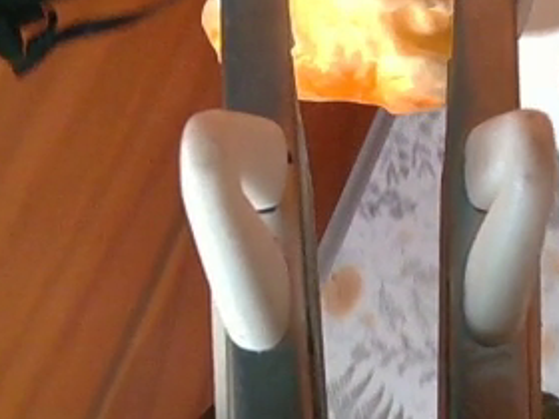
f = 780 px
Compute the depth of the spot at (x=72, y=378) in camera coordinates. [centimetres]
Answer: The camera is 68 centimeters from the spot at (x=72, y=378).
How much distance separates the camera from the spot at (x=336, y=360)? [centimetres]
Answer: Close to 68 centimeters.
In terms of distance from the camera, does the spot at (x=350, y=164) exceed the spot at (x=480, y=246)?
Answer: Yes.
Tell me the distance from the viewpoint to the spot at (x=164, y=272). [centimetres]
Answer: I'd estimate 70 centimeters.
